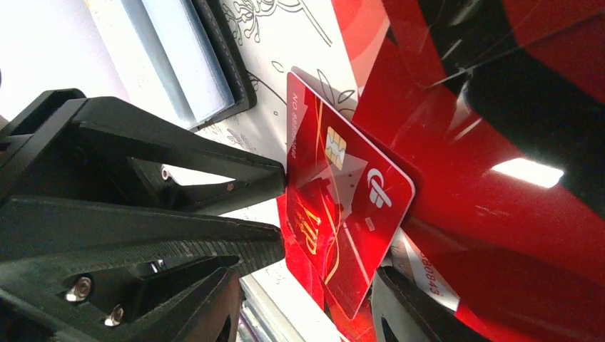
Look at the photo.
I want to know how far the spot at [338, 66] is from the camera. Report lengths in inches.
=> 3.0in
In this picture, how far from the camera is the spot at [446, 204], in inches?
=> 2.4in
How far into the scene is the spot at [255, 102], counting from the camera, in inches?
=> 4.9in
